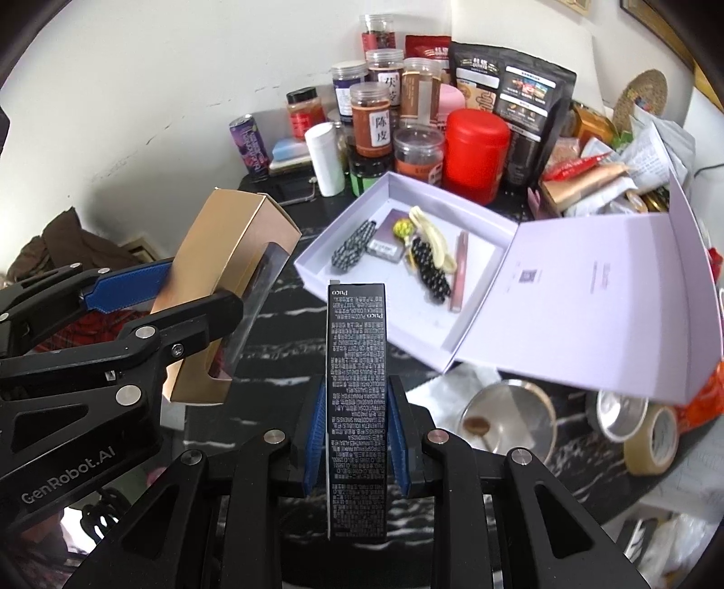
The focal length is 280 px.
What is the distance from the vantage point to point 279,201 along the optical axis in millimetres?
485

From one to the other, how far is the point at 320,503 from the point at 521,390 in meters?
0.237

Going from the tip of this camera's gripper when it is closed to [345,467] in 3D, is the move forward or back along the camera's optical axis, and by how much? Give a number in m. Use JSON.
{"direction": "back", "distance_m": 0.032}

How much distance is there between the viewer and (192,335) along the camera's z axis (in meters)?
0.079

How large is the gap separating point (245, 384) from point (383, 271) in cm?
23.9

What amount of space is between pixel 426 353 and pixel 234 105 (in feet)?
1.943

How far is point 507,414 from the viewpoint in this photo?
0.253 metres

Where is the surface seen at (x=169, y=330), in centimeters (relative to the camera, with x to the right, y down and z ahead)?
(-6.0, 0.7, 7.4)

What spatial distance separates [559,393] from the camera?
0.269 metres

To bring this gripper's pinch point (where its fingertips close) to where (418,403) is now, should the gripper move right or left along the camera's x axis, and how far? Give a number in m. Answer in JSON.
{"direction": "right", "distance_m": 0.068}

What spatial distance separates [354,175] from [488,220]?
0.738 feet

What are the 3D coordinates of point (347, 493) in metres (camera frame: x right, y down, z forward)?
(-0.004, 0.073, 0.093)

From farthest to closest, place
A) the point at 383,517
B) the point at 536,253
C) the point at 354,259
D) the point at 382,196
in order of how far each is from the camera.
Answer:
1. the point at 382,196
2. the point at 354,259
3. the point at 536,253
4. the point at 383,517

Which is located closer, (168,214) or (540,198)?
(540,198)

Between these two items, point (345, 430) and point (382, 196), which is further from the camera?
point (382, 196)

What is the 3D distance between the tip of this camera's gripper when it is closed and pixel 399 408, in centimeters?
4.1

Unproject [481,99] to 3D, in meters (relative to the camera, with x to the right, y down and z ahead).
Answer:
(0.214, -0.358, 0.342)

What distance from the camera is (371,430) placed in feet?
0.332

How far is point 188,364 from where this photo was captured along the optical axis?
0.098 m

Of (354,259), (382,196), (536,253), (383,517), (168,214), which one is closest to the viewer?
(383,517)

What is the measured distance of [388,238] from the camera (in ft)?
1.262

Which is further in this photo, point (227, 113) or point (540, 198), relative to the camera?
point (227, 113)

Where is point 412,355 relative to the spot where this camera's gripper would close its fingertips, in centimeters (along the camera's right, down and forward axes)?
(6.5, 1.8, 19.3)

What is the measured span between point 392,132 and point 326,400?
40.8cm

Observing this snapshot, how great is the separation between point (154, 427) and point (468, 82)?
559 mm

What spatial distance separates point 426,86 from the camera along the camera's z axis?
0.291 meters

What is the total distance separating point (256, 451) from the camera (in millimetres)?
69
